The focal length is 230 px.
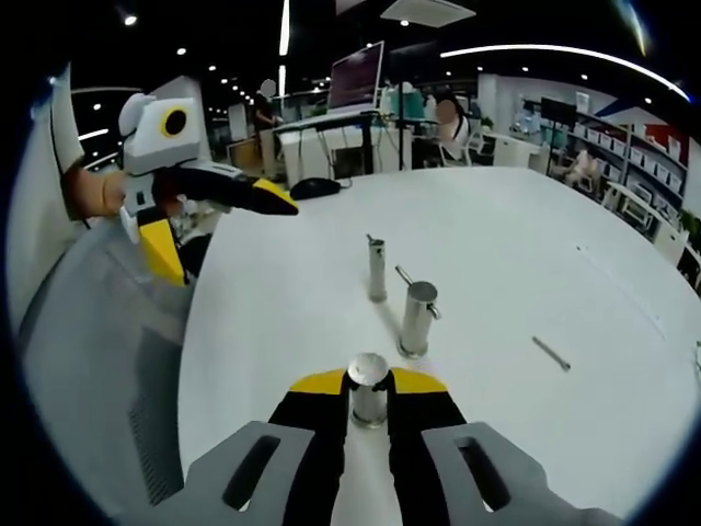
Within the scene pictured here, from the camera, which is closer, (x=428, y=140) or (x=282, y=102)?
(x=428, y=140)

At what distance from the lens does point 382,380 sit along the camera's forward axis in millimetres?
105

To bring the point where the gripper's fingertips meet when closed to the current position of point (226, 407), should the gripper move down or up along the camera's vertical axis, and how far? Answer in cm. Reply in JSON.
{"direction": "down", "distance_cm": 4.8}

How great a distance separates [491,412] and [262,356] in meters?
0.189

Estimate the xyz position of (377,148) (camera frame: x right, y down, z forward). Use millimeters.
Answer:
(138, -1072, 1896)

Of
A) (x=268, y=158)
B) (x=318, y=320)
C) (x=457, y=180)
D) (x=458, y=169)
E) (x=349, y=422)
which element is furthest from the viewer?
(x=268, y=158)

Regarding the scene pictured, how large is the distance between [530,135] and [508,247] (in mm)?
4671

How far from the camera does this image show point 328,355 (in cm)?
17.9

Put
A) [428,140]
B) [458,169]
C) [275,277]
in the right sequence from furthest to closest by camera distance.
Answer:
[428,140]
[458,169]
[275,277]

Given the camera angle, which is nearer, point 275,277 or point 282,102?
point 275,277

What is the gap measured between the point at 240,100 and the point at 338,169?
12.080 feet

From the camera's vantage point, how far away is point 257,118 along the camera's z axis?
2.657 meters

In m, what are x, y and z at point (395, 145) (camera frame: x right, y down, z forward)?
(0.306, -1.102, 1.872)

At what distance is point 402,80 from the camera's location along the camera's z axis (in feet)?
4.680

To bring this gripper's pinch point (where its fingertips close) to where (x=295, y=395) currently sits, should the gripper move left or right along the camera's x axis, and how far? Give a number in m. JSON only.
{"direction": "left", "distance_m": 0.030}

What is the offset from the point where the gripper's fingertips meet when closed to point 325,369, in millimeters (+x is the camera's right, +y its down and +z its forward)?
(-32, 18, 42)

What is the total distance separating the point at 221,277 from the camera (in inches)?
10.55

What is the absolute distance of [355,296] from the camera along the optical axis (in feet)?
0.763

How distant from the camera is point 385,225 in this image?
352 mm

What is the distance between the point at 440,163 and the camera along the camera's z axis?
6.882 ft

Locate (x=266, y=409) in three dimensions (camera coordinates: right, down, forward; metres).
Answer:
(-0.071, 0.105, 0.139)

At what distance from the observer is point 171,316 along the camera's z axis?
216 millimetres

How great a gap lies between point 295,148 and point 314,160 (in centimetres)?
21.5

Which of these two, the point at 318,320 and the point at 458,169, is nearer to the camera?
the point at 318,320

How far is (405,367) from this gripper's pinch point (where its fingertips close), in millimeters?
53

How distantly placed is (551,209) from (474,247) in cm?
35.2

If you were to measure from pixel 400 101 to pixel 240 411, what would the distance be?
2.040 metres
